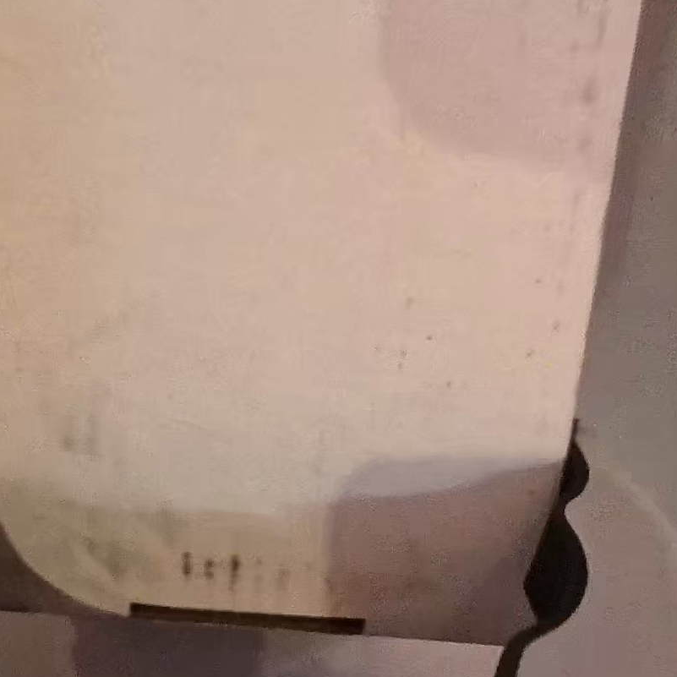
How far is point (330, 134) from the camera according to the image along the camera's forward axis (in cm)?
11.1

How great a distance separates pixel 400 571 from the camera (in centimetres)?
11.1

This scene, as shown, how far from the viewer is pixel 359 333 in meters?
0.11

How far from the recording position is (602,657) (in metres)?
0.08

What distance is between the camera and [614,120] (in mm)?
117

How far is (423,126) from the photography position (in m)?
0.11

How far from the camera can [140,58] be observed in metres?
0.11

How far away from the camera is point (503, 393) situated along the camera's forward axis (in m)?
0.11
